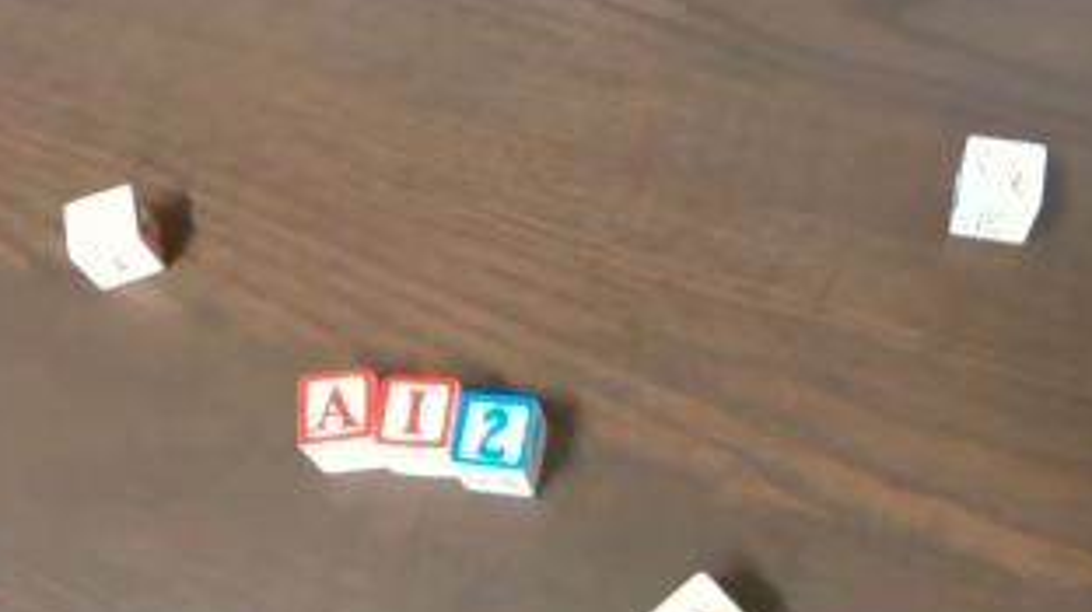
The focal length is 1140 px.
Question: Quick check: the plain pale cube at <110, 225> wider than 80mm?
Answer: No

